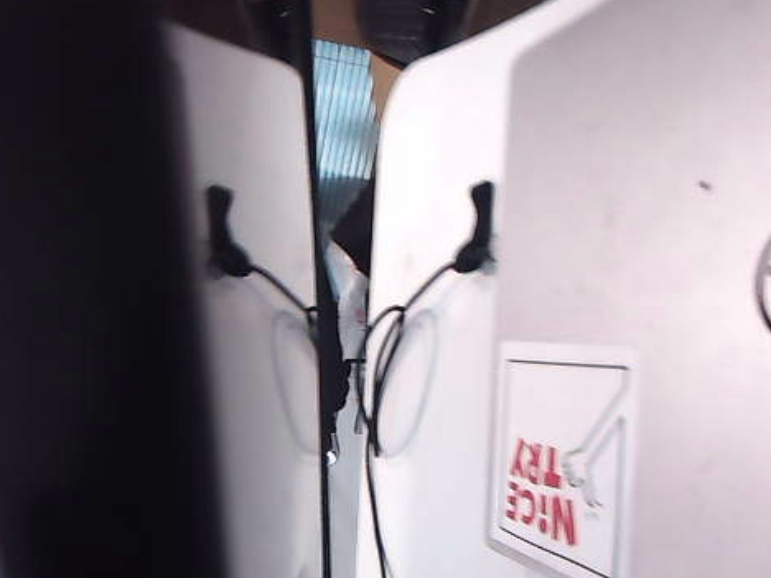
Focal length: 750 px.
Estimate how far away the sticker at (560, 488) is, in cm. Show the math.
Physical span ≈ 8.9 cm
Opposite edges: (556, 570), (568, 346)
Apparent span = √((568 - 556)² + (570 - 346)²) = 224 px
Distance = focal length · physical span / apparent span = 750 · 8.9 / 224 = 29.8 cm
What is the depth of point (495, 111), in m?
0.397
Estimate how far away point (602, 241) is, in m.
0.279
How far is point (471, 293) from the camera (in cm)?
41.2
